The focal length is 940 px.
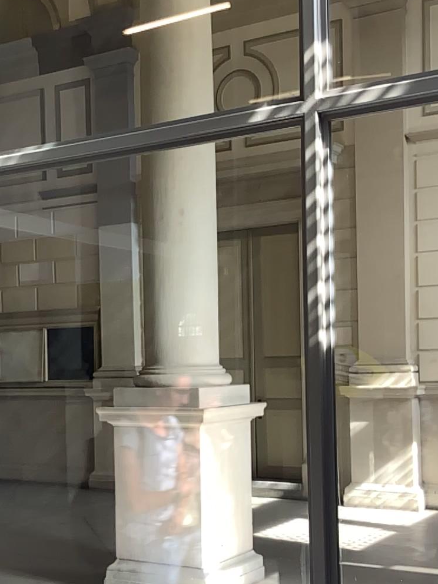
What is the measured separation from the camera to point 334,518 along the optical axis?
2.52 meters

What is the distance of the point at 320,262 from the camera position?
2514 mm

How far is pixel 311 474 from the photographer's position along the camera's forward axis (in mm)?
2487

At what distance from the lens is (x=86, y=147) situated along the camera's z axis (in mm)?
2994

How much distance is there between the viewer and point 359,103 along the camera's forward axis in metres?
2.58

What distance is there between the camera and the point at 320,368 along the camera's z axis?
2.51 m

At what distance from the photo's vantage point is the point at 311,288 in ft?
8.20

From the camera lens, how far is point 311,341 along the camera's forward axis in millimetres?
2505

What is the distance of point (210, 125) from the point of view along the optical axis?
9.13ft
